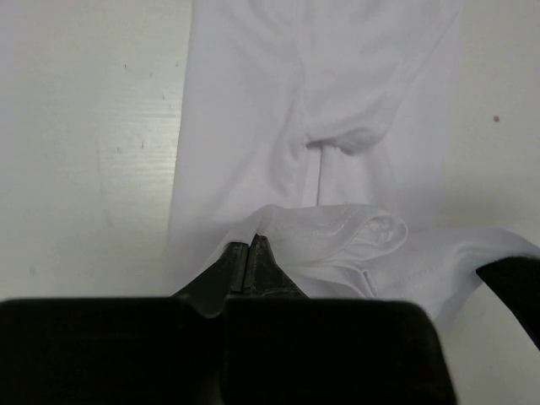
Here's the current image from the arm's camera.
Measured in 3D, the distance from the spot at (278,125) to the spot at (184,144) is 7.5 cm.
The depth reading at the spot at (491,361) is 30.6 cm.
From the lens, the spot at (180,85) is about 25.1 cm away.
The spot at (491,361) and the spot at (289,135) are 28.1 cm apart.
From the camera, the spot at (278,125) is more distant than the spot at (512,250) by 8.3 cm.
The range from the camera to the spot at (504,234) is 18.5 cm.
